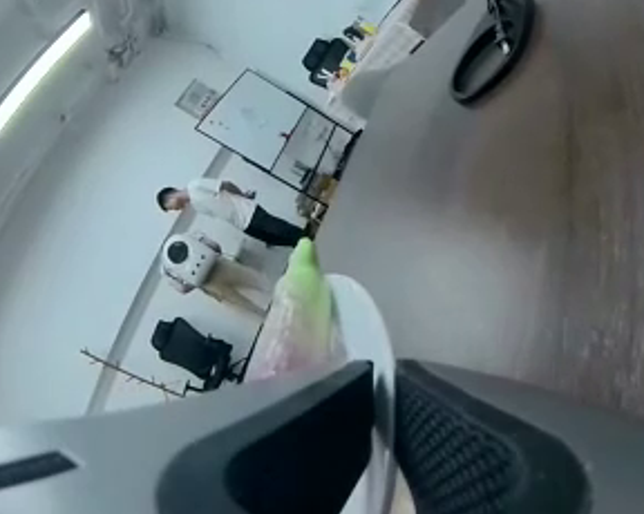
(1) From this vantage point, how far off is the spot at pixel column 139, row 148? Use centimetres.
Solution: It's 370.7 centimetres away.
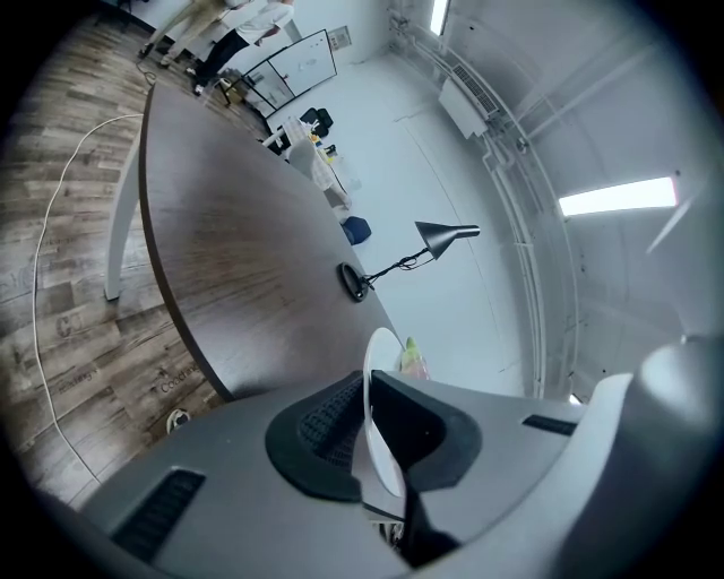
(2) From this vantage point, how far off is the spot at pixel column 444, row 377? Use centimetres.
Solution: It's 293.5 centimetres away.
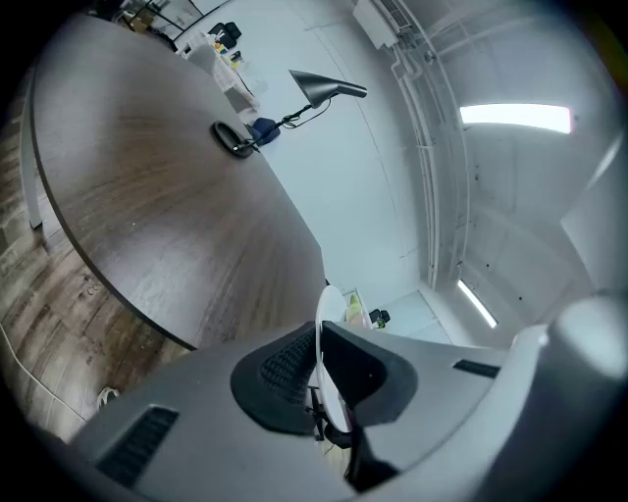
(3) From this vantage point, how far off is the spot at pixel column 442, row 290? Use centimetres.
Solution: It's 360.6 centimetres away.
